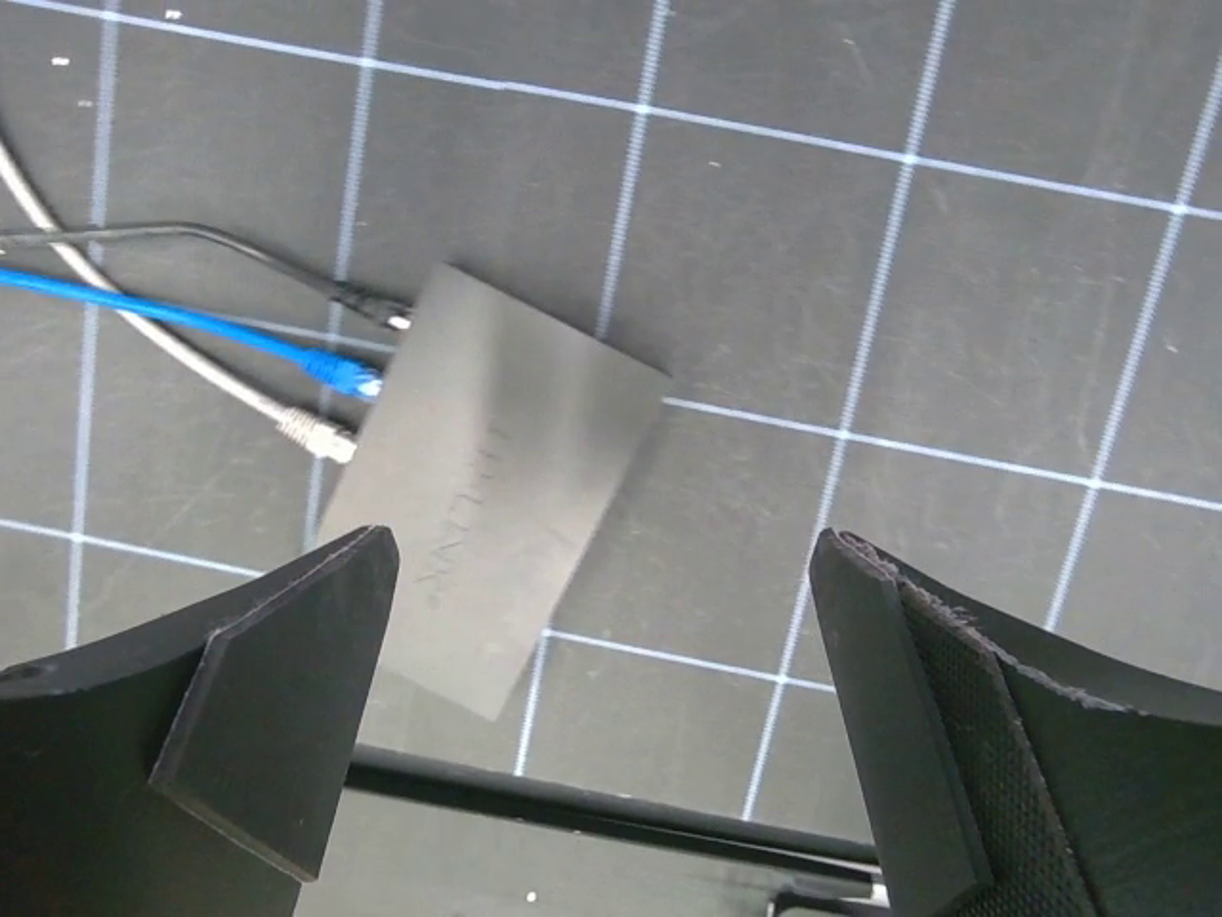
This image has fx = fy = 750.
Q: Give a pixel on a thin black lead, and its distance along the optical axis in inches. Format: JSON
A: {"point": [373, 302], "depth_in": 11.9}
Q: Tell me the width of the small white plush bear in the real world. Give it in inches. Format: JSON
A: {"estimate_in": null}
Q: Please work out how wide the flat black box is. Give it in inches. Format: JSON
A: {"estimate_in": 3.8}
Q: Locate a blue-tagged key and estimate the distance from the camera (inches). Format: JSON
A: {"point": null, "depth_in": null}
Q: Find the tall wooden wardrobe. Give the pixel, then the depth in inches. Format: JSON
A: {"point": null, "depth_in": null}
